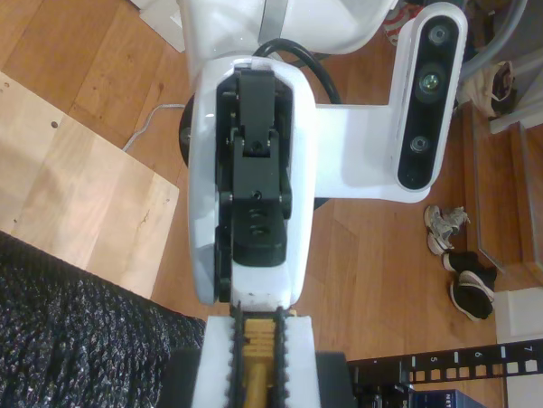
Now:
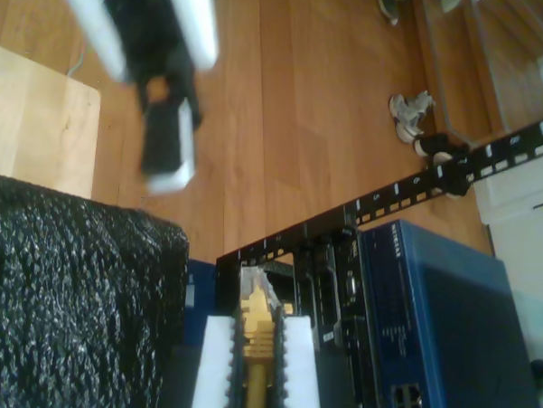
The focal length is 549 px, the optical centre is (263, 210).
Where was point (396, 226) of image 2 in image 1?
[450, 397]
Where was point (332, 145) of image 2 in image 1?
[363, 244]
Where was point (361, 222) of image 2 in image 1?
[415, 380]
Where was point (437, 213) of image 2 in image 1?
[456, 332]
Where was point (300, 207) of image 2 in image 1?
[322, 301]
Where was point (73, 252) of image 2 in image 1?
[136, 359]
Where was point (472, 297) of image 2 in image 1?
out of view
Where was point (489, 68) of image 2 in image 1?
[528, 197]
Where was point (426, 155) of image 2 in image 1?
[453, 270]
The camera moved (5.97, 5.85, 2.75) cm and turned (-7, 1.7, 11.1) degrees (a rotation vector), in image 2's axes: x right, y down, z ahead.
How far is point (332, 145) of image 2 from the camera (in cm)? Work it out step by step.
Same point in image 1: (363, 244)
Lens distortion: small
Corrected for the turn = (363, 244) rotated by (7, -1.7, -11.1) degrees = (345, 159)
Disparity in y = 159 - 145 = 14 px
Pixels from centre = 159 - 210 = -51 px
Depth = (focal length * move down - pixels from centre * move ahead) / disparity = (549 * 5.85 - (-51) * 2.75) / 14 = (3211.65 - (-140.25)) / 14 = 3351.9 / 14 = 239.4 cm
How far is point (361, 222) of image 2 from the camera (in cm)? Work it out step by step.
Same point in image 1: (415, 380)
Lens distortion: small
Corrected for the turn = (415, 380) rotated by (7, -1.7, -11.1) degrees = (416, 279)
Disparity in y = 279 - 222 = 57 px
Pixels from centre = 279 - 210 = 69 px
Depth = (focal length * move down - pixels from centre * move ahead) / disparity = (549 * 5.85 - 69 * 2.75) / 57 = (3211.65 - 189.75) / 57 = 3021.9 / 57 = 53.0 cm
